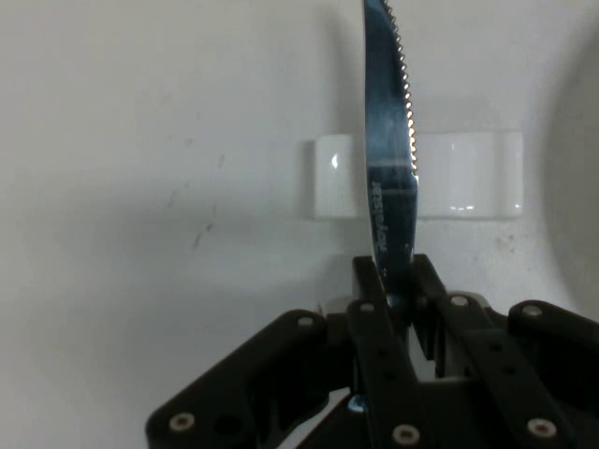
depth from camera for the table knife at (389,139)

About 0.179 meters.

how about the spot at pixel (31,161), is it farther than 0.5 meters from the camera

No.

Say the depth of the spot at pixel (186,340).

About 0.227 meters.

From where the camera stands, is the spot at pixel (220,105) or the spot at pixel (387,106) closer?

The spot at pixel (387,106).

